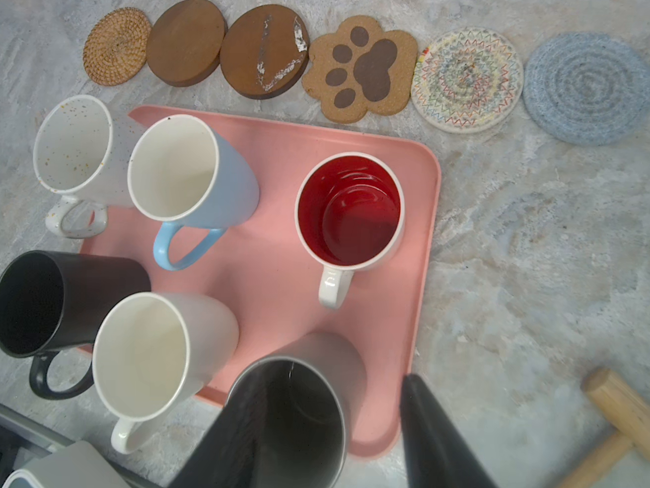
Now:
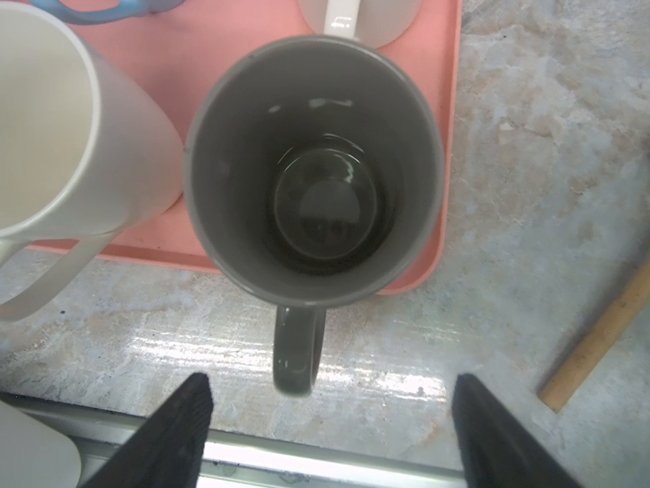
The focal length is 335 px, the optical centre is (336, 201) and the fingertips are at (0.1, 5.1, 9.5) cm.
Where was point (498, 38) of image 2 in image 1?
[462, 268]
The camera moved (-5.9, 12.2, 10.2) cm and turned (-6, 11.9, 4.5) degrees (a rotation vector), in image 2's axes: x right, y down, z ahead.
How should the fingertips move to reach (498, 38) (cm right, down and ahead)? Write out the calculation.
Match in image 1: (462, 268)
Lens distortion: small, but non-square pixels can throw off triangulation
Depth by eye ≈ 23.2 cm
Right of the camera ≈ 11.3 cm
Down from the camera ≈ -10.6 cm
Offset = (right, down, depth) − fingertips = (11.3, -10.6, 23.2) − (0.1, 5.1, 9.5) = (11.2, -15.7, 13.7) cm
Between the fingers? no
